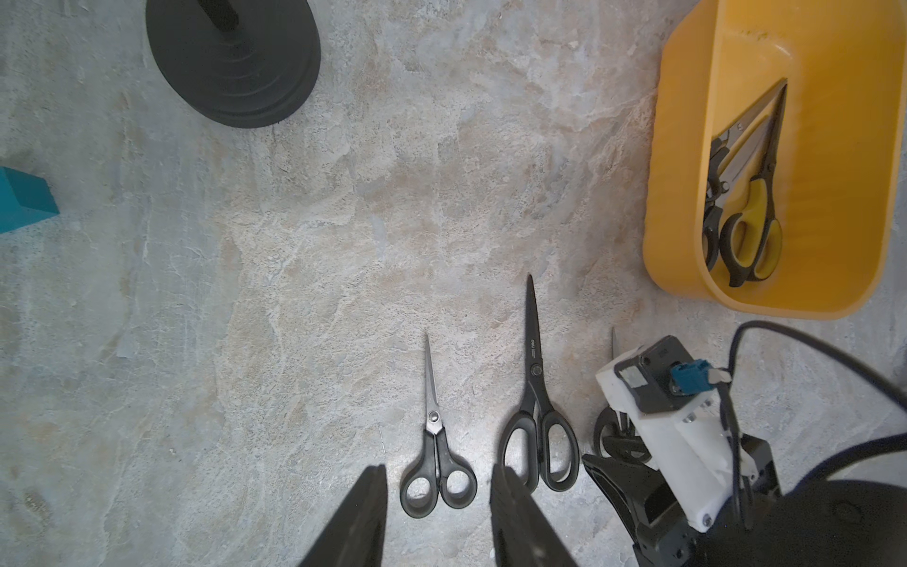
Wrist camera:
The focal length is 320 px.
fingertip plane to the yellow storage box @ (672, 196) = 181 mm
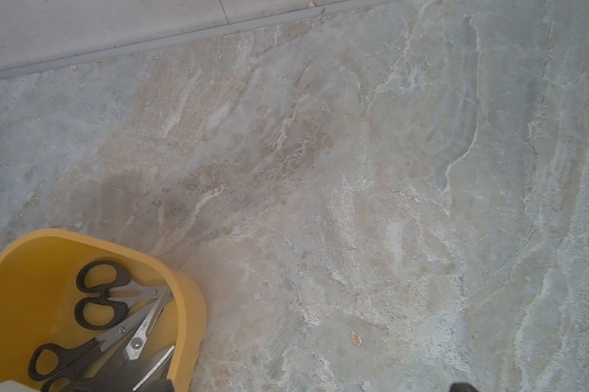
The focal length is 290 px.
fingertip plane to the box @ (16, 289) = 128 mm
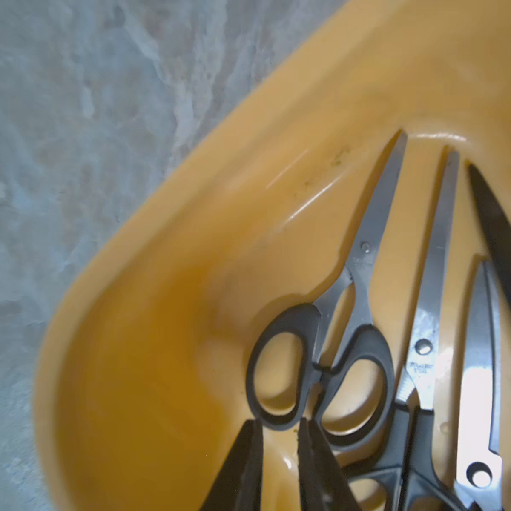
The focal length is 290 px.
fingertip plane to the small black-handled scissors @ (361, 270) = 32 mm
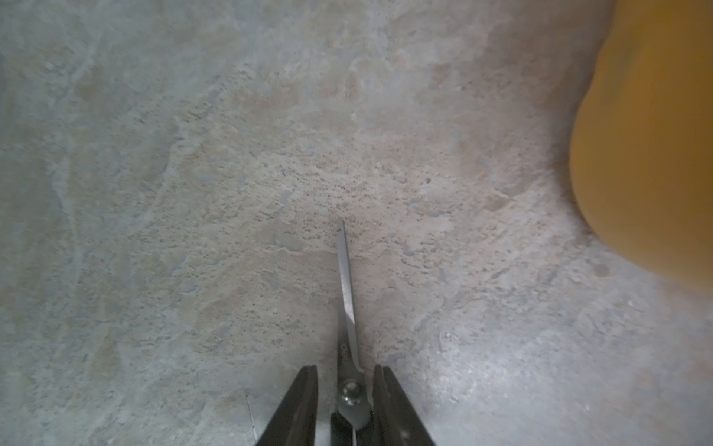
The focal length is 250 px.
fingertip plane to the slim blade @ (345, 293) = 14 mm
